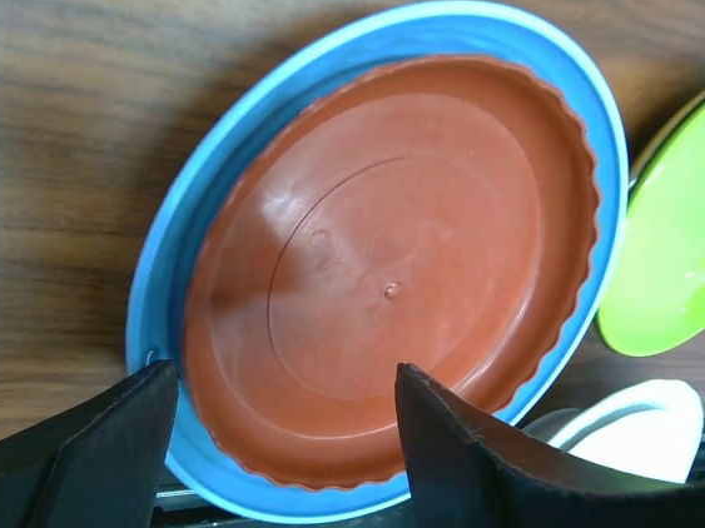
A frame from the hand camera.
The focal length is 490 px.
Operator: With columns numbered from the left edge, is the column shift that would bring the green plate located at (653, 303) to the centre positive or negative?
Robot: negative
Operator: Would the green plate located at (653, 303) get closer to the centre if the camera's view shifted right?
Robot: yes
